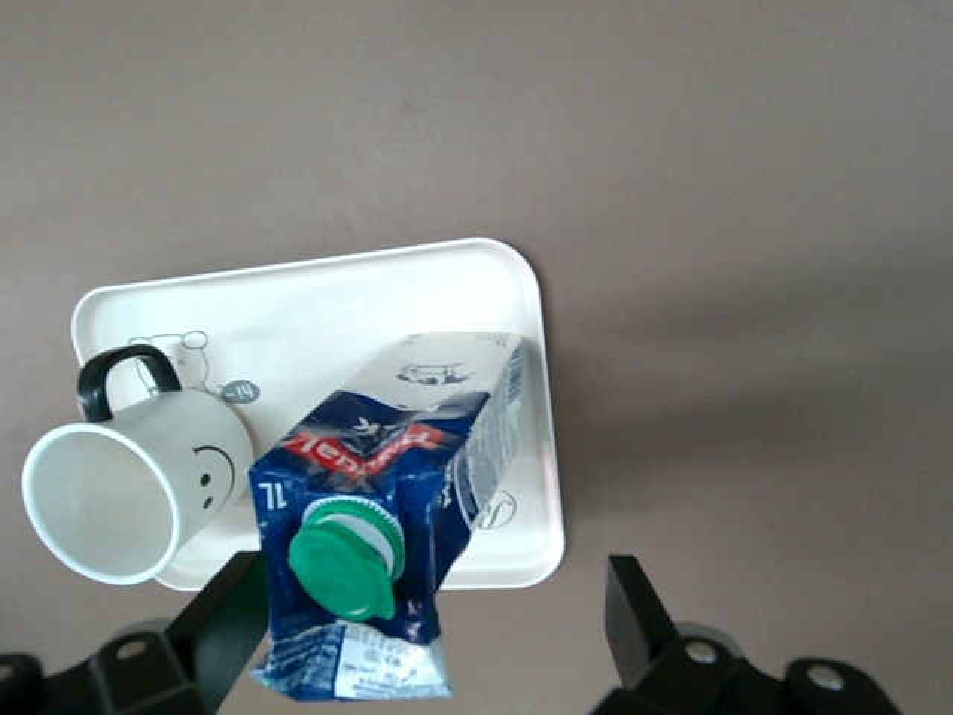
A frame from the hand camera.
Going left to right through the image, is the cup seen at 128,495 the first of the cup seen at 128,495 and the milk seen at 392,498 you would count?

Yes.

If this image were mirrored left-to-right, would the milk seen at 392,498 then be to the right or left of the cup seen at 128,495?

Left.

